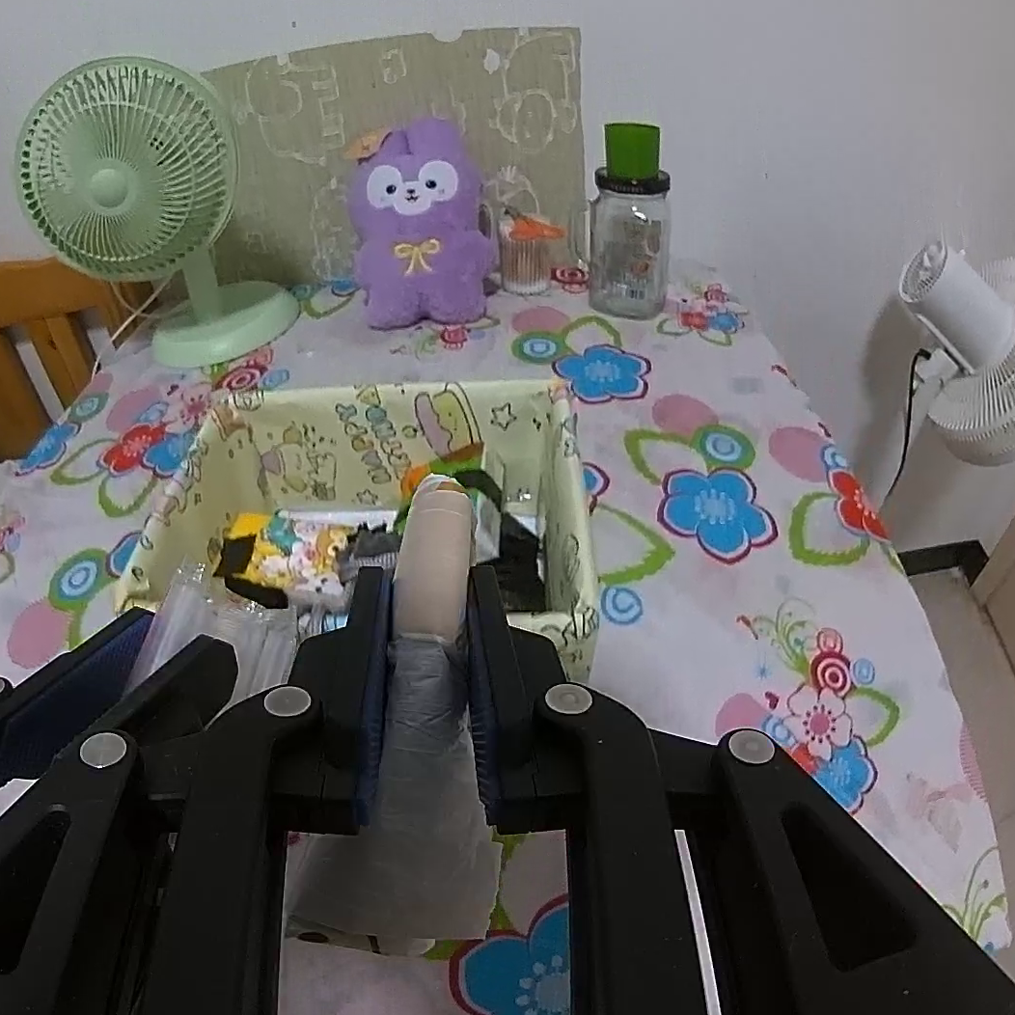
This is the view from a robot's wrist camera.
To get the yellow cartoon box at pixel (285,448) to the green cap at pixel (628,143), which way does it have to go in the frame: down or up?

up

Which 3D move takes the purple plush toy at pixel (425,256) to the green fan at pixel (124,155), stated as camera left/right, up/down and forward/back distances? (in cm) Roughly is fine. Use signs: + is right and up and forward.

(-25, +6, -14)

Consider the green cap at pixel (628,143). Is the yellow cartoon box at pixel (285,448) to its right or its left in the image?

left

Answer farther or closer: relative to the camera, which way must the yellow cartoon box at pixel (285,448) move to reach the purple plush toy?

farther

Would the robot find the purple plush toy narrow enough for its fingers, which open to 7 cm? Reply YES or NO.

NO

